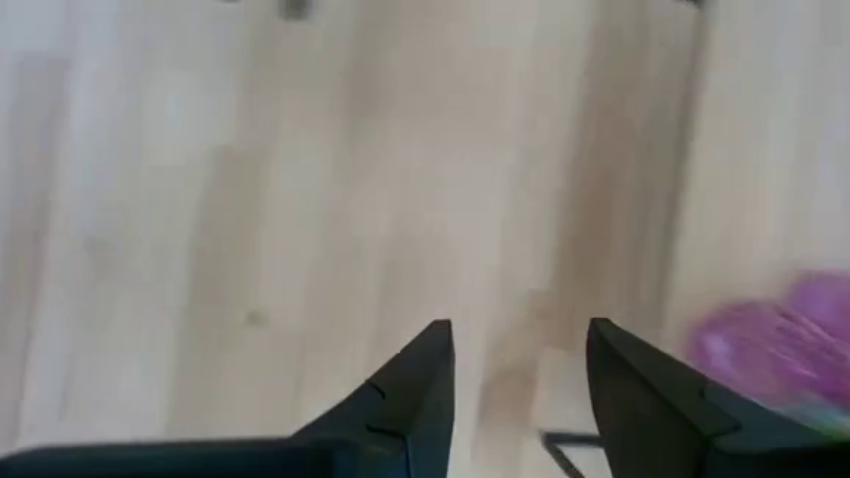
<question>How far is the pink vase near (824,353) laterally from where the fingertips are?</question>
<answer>18.0 cm right</answer>
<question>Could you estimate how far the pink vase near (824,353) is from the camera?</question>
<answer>~25.4 cm</answer>
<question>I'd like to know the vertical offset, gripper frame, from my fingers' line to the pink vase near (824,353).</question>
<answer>7.8 cm down</answer>
